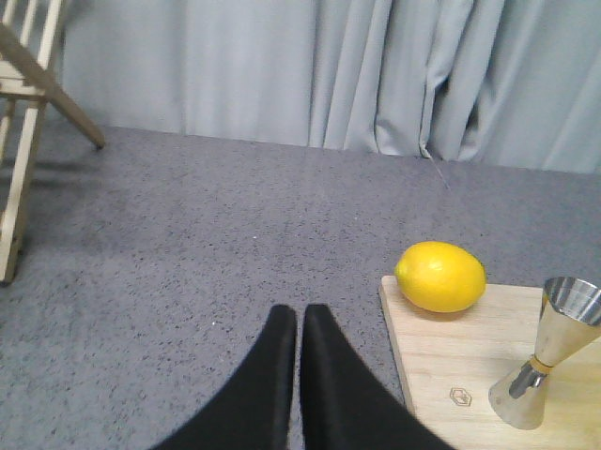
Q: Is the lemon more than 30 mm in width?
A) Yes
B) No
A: A) Yes
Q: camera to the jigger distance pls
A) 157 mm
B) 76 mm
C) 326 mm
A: C) 326 mm
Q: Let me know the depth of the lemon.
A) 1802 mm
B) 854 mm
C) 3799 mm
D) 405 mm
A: D) 405 mm
